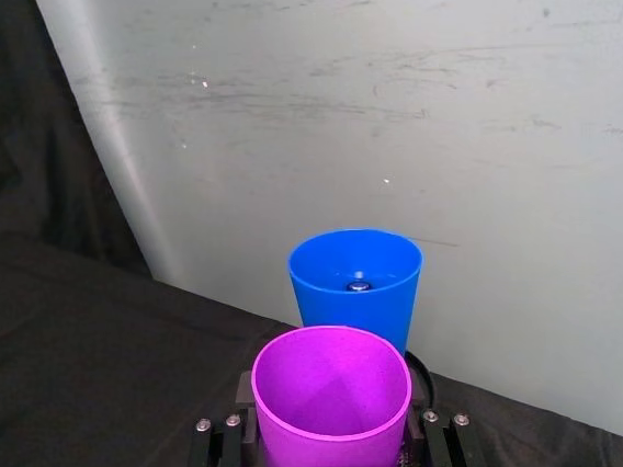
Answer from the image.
**Question:** Camera distance of the spot at <292, 112>?
**Answer:** approximately 26.7 in

**Question:** I want to know how far the spot at <204, 11> is from the camera.
**Answer:** approximately 26.5 in

**Question:** what depth is the spot at <506, 368> at
**Answer:** approximately 27.9 in

**Question:** How far from the camera would you say the spot at <582, 185> is?
**Answer:** approximately 20.6 in

**Question:** Which is nearer in depth, the spot at <408, 345> or the spot at <574, 400>?
**Answer:** the spot at <574, 400>

**Question:** Find the distance between the spot at <99, 115> and the camera.
**Answer:** approximately 36.3 in

